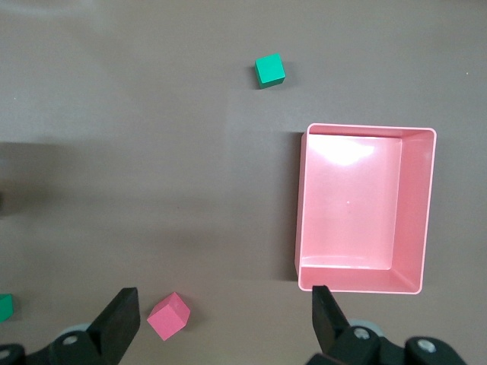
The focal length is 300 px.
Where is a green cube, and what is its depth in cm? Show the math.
Pixel: (269, 68)
Endpoints: (265, 56), (273, 84)
Span in the image = sqrt((273 - 265)^2 + (84 - 56)^2) = 29 px
Physical span: about 5.7 cm
Depth = focal length * physical span / span in the image = 300 * 5.7 / 29 = 59.0 cm
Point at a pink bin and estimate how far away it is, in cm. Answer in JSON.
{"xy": [366, 175], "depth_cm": 64.6}
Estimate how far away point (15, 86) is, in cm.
62.8
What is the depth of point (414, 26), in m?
0.614
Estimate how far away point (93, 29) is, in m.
0.617
